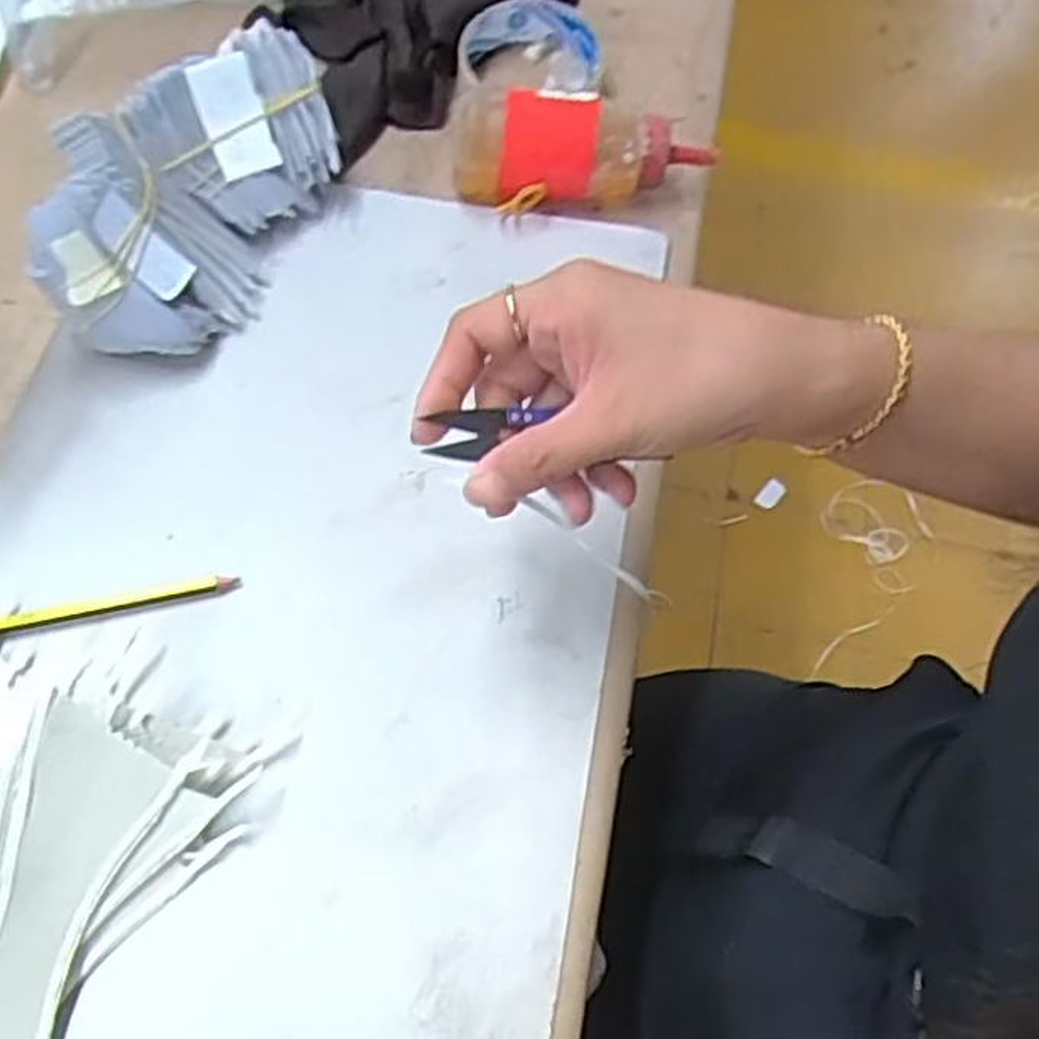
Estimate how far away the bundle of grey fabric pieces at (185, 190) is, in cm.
47.4
